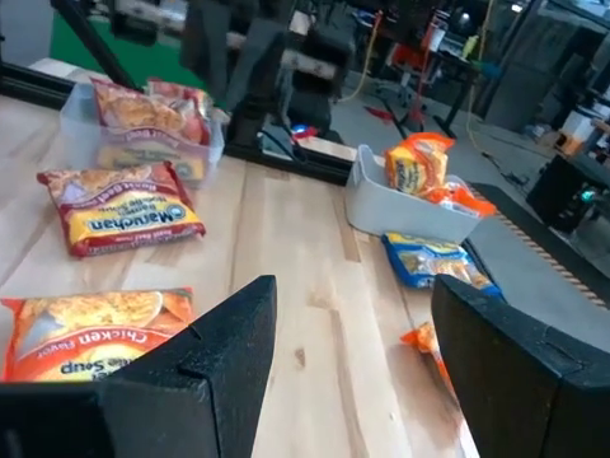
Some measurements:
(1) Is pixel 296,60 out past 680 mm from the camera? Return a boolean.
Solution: False
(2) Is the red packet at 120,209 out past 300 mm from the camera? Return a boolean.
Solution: True
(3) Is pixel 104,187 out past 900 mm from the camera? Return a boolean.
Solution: False
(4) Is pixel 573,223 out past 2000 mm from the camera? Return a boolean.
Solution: True
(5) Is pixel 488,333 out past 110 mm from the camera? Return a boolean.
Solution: False
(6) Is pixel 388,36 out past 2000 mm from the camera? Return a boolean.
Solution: True
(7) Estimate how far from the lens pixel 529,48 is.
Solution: 4446 mm.
